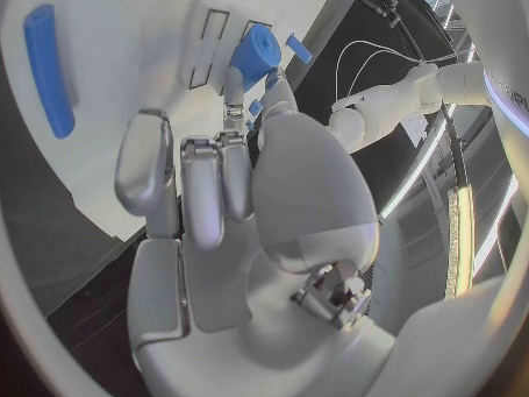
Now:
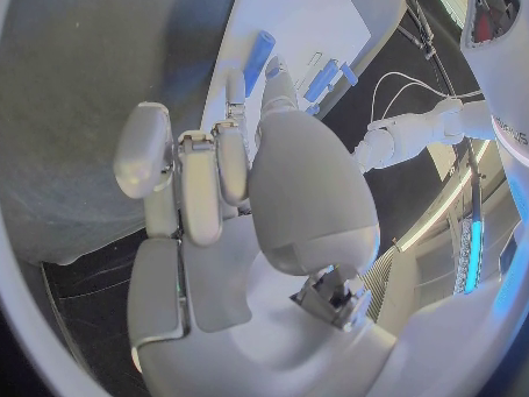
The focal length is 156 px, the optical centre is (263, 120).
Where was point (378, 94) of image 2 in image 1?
[342, 68]
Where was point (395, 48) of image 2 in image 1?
[356, 19]
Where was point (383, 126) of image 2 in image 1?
[350, 104]
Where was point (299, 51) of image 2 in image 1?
[180, 21]
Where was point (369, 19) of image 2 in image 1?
out of view
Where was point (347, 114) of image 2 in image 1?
[309, 97]
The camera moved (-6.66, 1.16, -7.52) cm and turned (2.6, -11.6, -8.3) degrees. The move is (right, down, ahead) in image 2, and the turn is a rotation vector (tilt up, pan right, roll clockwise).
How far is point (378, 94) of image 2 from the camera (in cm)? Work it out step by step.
In image 1: (342, 68)
Lens distortion: too large to triangulate
Estimated depth ≈ 68.0 cm
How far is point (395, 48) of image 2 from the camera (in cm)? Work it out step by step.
In image 1: (356, 19)
Lens distortion: too large to triangulate
Estimated depth ≈ 56.5 cm
